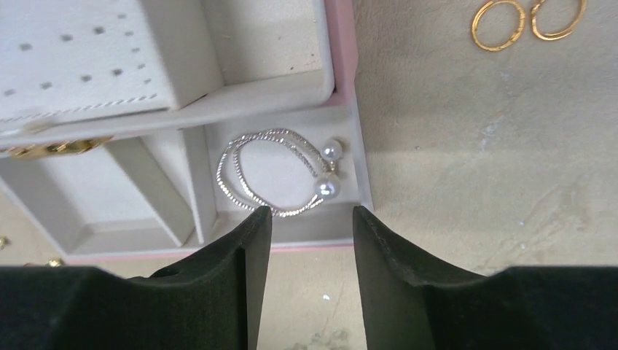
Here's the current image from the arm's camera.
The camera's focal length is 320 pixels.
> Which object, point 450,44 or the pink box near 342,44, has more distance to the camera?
Given point 450,44 and the pink box near 342,44, the farther one from the lens is point 450,44.
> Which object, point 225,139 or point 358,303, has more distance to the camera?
Given point 225,139 and point 358,303, the farther one from the lens is point 358,303.
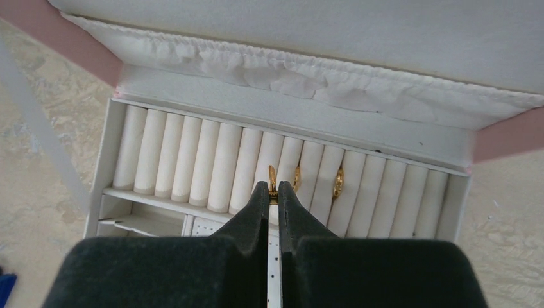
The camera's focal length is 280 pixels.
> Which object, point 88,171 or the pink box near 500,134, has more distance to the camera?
Given point 88,171 and the pink box near 500,134, the farther one from the lens is point 88,171.
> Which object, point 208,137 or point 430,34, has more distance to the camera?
Given point 208,137 and point 430,34, the farther one from the lens is point 208,137.
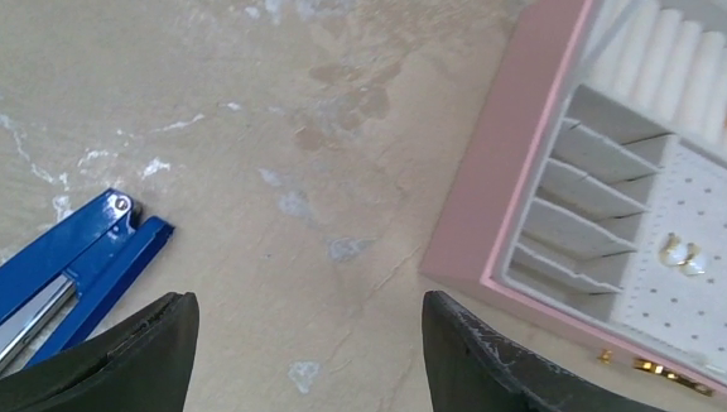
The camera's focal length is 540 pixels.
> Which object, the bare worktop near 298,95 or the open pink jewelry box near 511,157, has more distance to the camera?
Given the bare worktop near 298,95 and the open pink jewelry box near 511,157, the farther one from the lens is the bare worktop.
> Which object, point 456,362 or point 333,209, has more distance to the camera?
Given point 456,362 and point 333,209, the farther one from the lens is point 333,209.
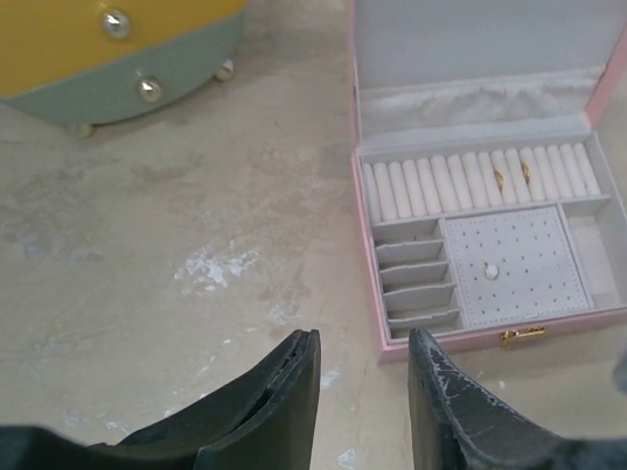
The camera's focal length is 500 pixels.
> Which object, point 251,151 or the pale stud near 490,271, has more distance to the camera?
Given point 251,151 and the pale stud near 490,271, the farther one from the lens is point 251,151.
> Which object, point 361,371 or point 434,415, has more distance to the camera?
Given point 361,371 and point 434,415, the farther one from the lens is point 361,371.
